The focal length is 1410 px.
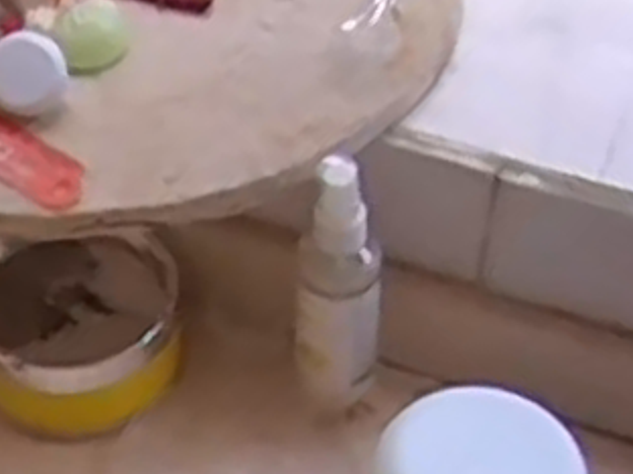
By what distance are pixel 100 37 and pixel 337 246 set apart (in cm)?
13.8

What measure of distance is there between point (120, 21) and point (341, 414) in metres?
0.210

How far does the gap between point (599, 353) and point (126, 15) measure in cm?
26.4

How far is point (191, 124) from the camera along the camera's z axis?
59.2 cm

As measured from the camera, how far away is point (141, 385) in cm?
65.0

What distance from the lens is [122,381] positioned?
646 mm

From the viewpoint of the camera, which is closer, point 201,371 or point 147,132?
point 147,132

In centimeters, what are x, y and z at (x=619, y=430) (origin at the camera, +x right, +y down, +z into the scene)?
(14.4, 9.2, 66.3)

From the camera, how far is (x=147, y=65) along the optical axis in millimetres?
625

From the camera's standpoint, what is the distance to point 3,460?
0.646 meters

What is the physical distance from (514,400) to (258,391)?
13.1cm

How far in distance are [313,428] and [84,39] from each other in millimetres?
211

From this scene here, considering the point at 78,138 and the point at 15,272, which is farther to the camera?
the point at 15,272

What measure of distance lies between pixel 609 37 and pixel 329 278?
0.714 ft

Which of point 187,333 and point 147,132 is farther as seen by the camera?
point 187,333

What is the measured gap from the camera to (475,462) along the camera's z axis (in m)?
0.593

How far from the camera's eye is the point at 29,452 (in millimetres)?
646

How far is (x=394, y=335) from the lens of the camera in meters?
0.676

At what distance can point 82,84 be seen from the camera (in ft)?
2.019

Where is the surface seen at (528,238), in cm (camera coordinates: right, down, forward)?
(9.3, 0.0, 61.9)

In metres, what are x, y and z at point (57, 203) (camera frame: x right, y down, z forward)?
(-0.103, -0.013, 0.567)
